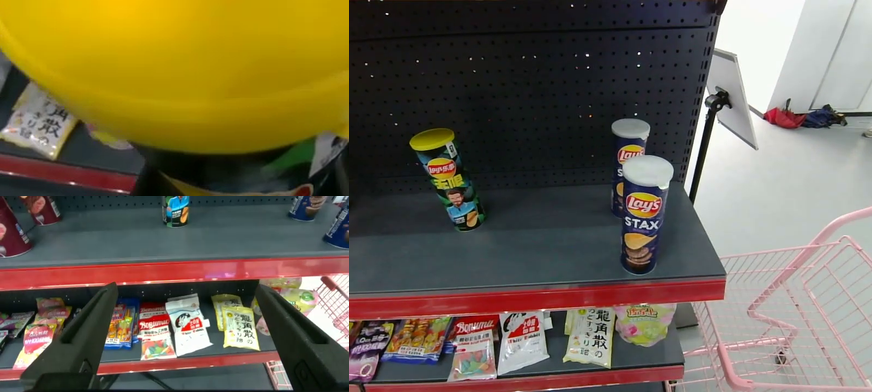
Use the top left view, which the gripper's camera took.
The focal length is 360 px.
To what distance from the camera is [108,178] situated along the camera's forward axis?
749 mm

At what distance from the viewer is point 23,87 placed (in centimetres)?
85.0

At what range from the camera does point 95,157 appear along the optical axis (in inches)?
29.78

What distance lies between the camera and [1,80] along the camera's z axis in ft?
2.802
